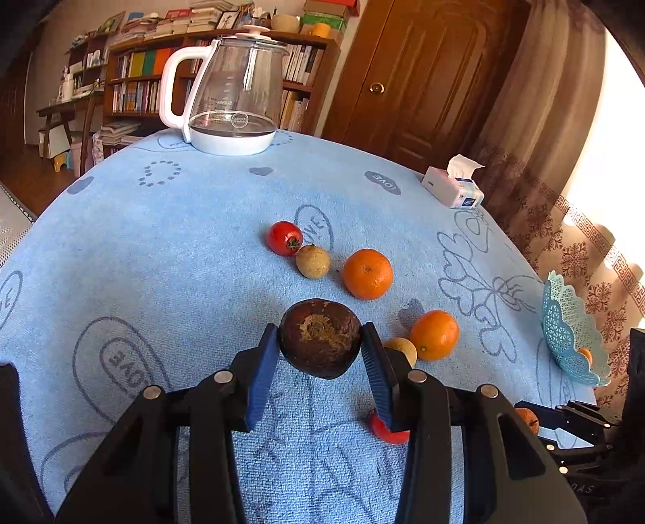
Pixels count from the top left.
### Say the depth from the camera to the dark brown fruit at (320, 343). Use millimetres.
Depth: 107 millimetres.

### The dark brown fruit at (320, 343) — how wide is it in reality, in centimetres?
Best guess: 4.0 centimetres.

